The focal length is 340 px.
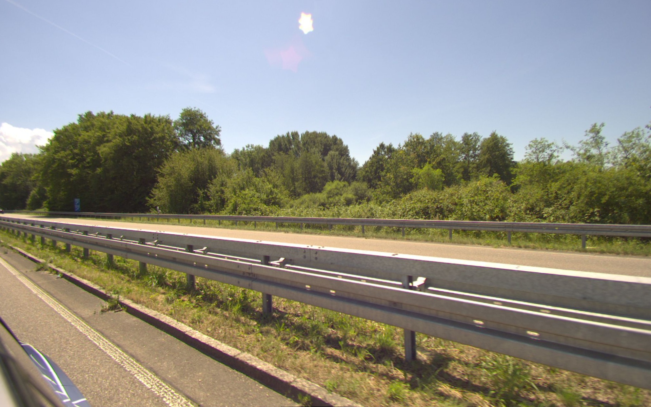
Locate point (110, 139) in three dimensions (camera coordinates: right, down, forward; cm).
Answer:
(-2910, -843, 4689)

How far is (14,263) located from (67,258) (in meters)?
1.73

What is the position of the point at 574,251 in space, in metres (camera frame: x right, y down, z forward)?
(7.26, 1.36, 9.67)

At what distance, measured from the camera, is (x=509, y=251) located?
986cm

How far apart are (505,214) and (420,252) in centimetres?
658

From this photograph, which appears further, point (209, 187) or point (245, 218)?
point (209, 187)

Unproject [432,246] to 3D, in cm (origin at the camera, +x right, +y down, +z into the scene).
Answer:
(369, 142, 1117)

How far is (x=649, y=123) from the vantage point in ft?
38.1

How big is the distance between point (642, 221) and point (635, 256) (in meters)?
4.03

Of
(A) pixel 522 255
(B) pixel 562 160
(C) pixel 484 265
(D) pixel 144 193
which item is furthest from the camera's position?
(D) pixel 144 193

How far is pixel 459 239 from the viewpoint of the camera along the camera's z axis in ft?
39.9

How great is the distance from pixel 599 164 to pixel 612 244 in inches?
136

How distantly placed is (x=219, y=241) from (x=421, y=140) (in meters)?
29.6

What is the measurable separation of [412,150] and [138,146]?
37736 mm

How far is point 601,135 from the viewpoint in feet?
44.8

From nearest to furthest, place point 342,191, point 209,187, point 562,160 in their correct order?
1. point 562,160
2. point 209,187
3. point 342,191

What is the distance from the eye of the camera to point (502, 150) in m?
62.3

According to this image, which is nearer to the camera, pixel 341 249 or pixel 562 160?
pixel 341 249

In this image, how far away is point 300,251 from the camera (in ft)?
34.5

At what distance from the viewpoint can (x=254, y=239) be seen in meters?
14.6

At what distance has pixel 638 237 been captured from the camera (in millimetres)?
11112

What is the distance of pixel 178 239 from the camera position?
15.1 meters

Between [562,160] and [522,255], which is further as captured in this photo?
[562,160]
